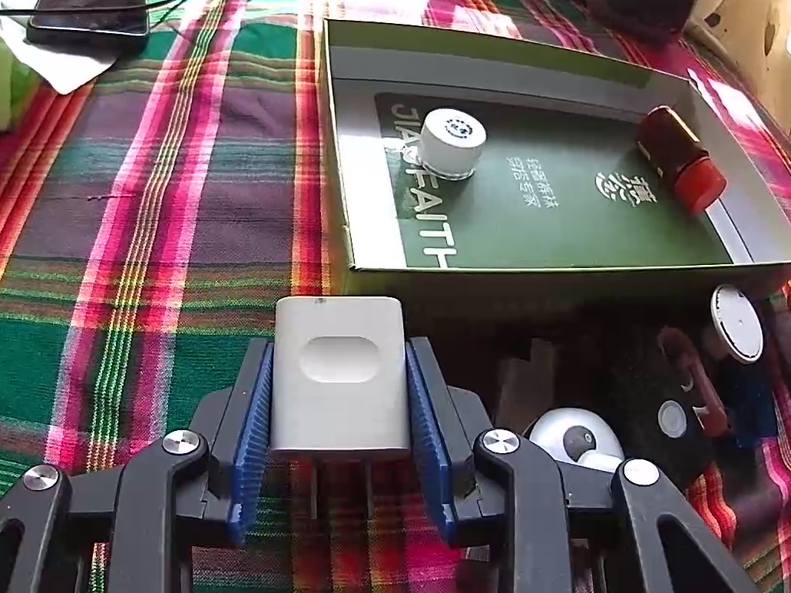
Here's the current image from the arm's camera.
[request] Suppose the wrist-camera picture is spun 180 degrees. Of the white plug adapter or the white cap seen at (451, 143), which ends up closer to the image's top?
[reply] the white plug adapter
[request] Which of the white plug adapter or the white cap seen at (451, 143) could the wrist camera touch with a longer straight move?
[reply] the white cap
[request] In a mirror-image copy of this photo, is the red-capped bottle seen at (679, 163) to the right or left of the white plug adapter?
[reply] left
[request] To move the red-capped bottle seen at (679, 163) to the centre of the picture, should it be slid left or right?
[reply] left
